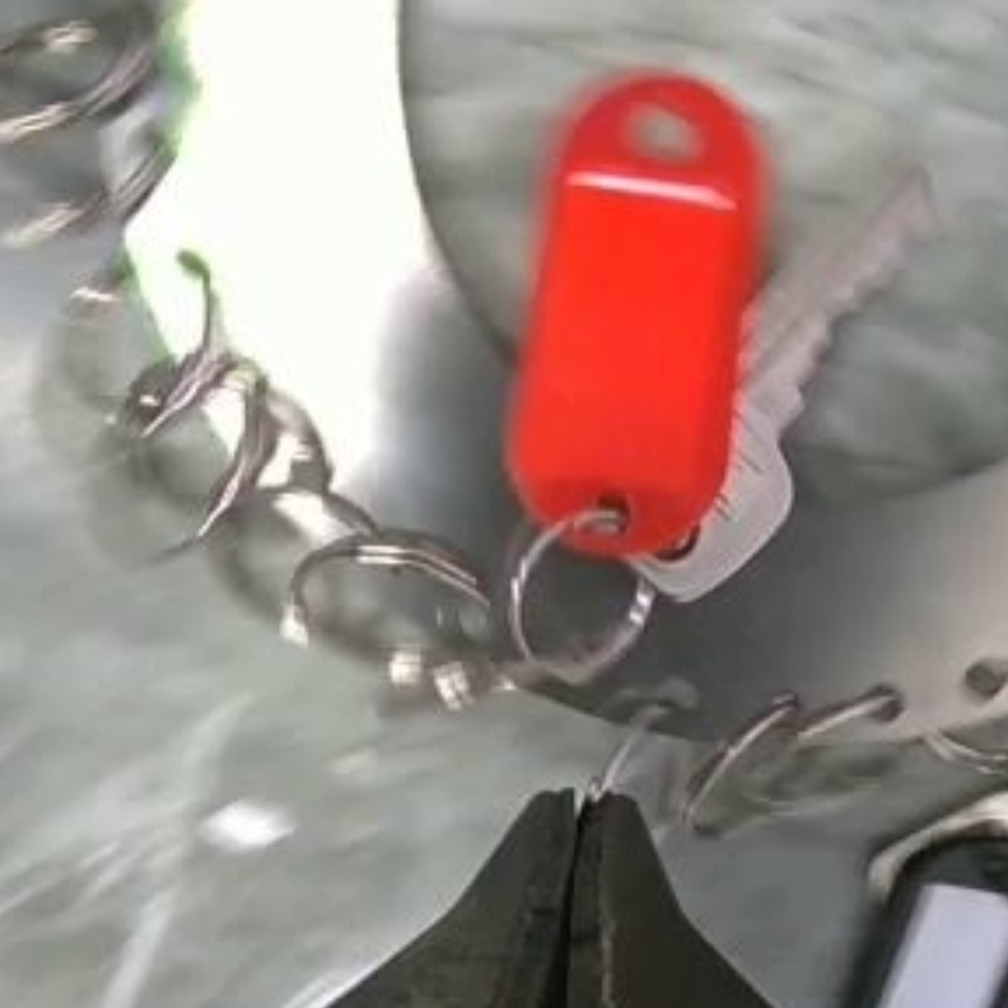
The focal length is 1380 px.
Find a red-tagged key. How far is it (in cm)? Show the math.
Pixel: (652, 222)
Endpoints: (601, 550), (675, 76)
Size in pixels = √((675 - 601)² + (550 - 76)²) = 480 px
Actual size ≈ 4.7 cm
Depth = focal length · actual size / size in pixels = 1380 · 4.7 / 480 = 13.5 cm
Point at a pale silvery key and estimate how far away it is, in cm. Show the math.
Pixel: (831, 278)
Endpoints: (678, 600), (887, 173)
Size in pixels = √((887 - 678)² + (600 - 173)²) = 475 px
Actual size ≈ 5.1 cm
Depth = focal length · actual size / size in pixels = 1380 · 5.1 / 475 = 14.8 cm
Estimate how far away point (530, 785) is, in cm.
16.6
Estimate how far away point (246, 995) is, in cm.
17.3
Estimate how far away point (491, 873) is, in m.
0.118
